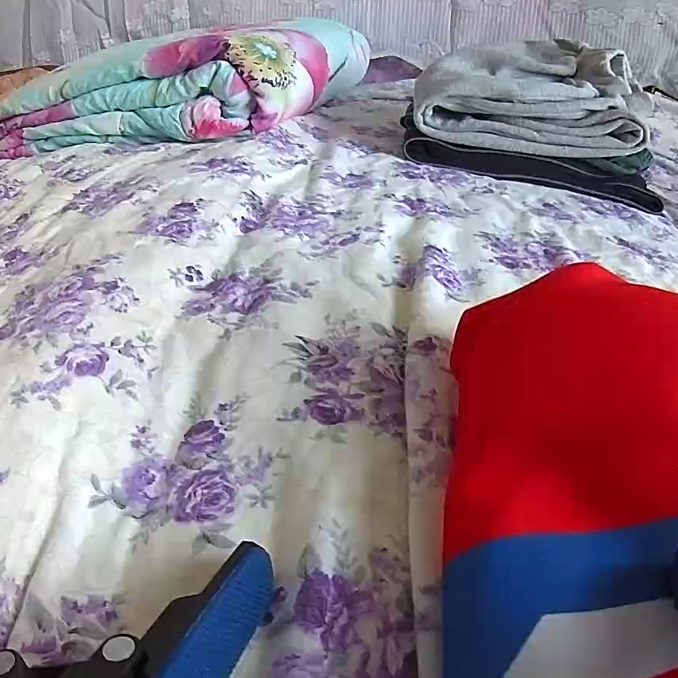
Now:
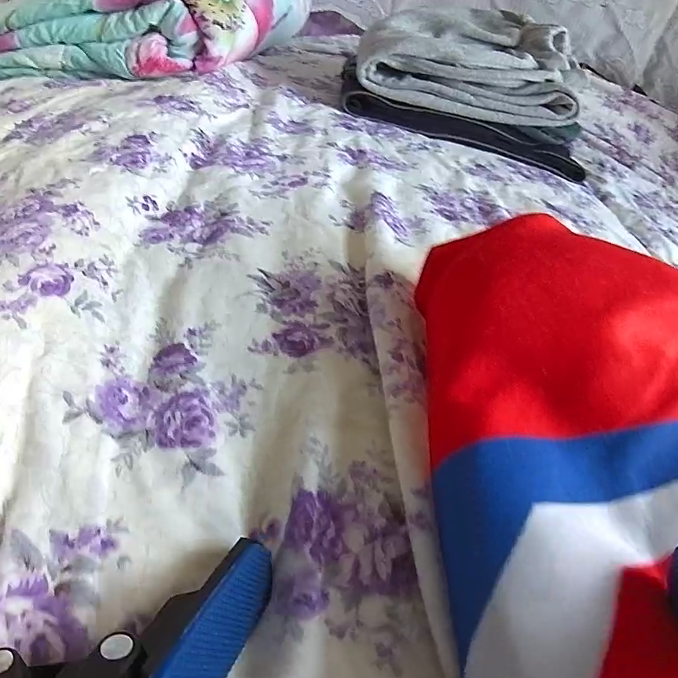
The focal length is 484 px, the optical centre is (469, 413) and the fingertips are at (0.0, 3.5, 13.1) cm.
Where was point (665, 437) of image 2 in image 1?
out of view
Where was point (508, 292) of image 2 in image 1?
[544, 358]
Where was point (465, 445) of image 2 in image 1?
[478, 542]
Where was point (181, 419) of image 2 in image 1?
[201, 496]
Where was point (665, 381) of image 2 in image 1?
out of view
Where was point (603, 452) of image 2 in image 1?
[642, 545]
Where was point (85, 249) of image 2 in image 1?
[122, 327]
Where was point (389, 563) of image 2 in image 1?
[401, 659]
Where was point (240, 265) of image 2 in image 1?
[278, 334]
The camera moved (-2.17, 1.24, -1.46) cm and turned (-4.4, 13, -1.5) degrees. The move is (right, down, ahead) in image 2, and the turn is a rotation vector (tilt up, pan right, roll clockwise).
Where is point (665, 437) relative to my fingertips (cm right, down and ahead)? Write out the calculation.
Match in image 1: out of view, so can't triangulate
Depth by eye ≈ 13.8 cm
Right of the camera ≈ 6.0 cm
Down from the camera ≈ 0.7 cm
From the fingertips = (right, down, depth) - fingertips = (6.0, 0.7, 13.8) - (0.0, 3.5, 13.1) = (6.0, -2.8, 0.7) cm
Between the fingers? no
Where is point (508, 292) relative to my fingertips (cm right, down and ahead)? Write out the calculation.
Match in image 1: (544, 358)
Lens distortion: small
Without the rotation = (544, 358) rotated by (4.4, -13, 1.5) degrees = (436, 321)
Shift in x = 436 - 508 = -72 px
Pixels from centre = 436 - 469 = -33 px
Depth = (focal length * move right - pixels from centre * move ahead) / shift = (484 * (-2.17) - (-33) * (-1.46)) / (-72) = (-1050.28 - 48.18) / (-72) = -1098.46 / (-72) = 15.3 cm
Right of the camera = (x - centre x) * depth / focal length = (508 - 469) * 15.3 / 484 = 1.2 cm
Down from the camera = (y - centre y) * depth / focal length = (292 - 413) * 15.3 / 484 = -3.8 cm
From the fingertips = (right, down, depth) - fingertips = (1.2, -3.8, 15.3) - (0.0, 3.5, 13.1) = (1.2, -7.3, 2.2) cm
Between the fingers? no
